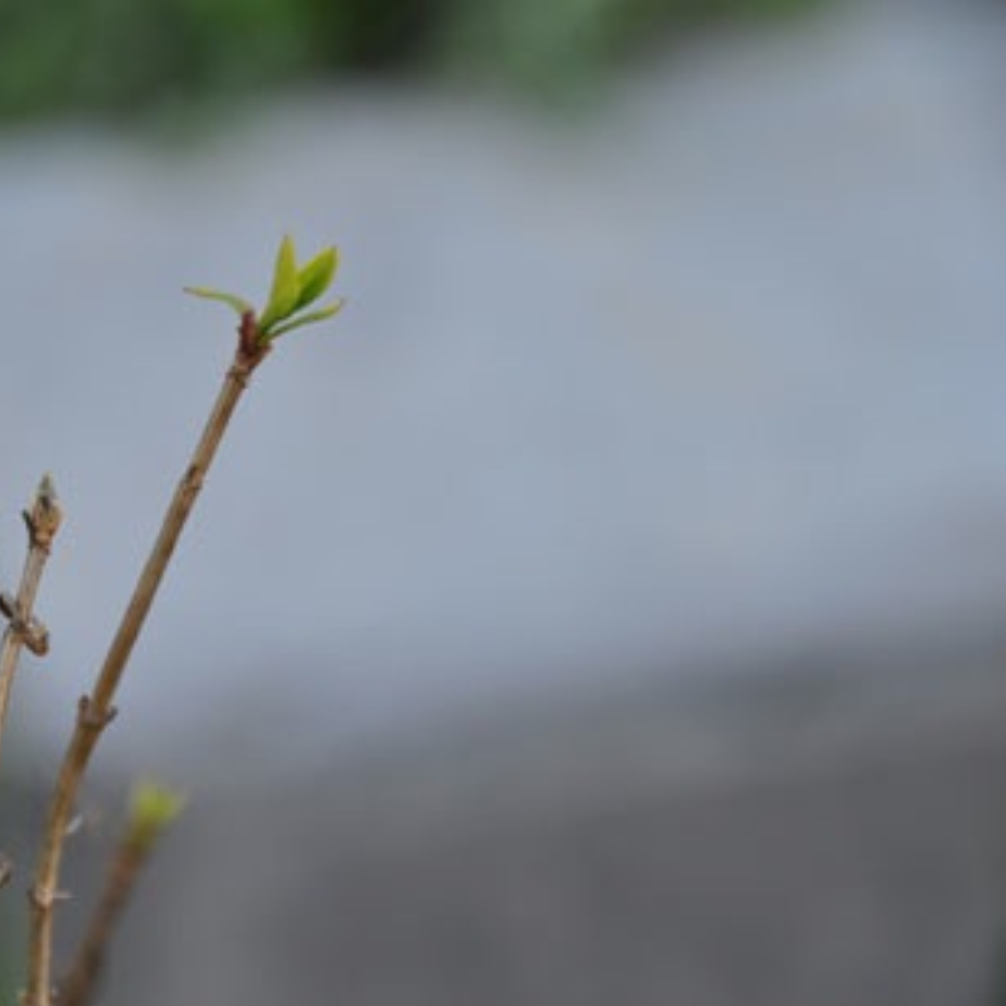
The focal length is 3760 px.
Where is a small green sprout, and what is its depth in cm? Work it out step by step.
Location: (285, 292)
Edge pixels: (197, 295), (334, 272)
Size in the image = sqrt((334 - 197)^2 + (295 - 272)^2) = 139 px
True size ≈ 1.9 cm
Depth = focal length * true size / size in the image = 3760 * 1.9 / 139 = 51.4 cm
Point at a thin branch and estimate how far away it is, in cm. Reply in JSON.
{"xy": [106, 919], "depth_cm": 60.7}
